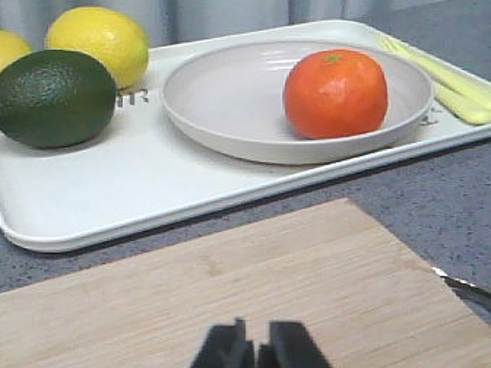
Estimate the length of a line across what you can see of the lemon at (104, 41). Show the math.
Real size ≈ 7.5 cm
Edges: (60, 16), (147, 65)
Size in the image = √((147 - 60)² + (65 - 16)²) = 100 px
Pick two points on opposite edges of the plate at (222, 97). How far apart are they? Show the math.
Real size ≈ 19.2 cm
Edges: (162, 102), (431, 102)
Size in the image = 431 - 162 = 269 px
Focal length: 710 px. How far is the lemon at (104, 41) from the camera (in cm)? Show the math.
Depth = focal length × real size / size in the image = 710 × 7.5 / 100 = 53.2 cm
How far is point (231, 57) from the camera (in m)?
0.597
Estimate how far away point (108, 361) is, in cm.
30.0
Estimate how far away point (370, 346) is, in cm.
30.7
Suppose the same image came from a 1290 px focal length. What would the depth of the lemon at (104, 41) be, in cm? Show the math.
Depth = focal length × real size / size in the image = 1290 × 7.5 / 100 = 96.8 cm
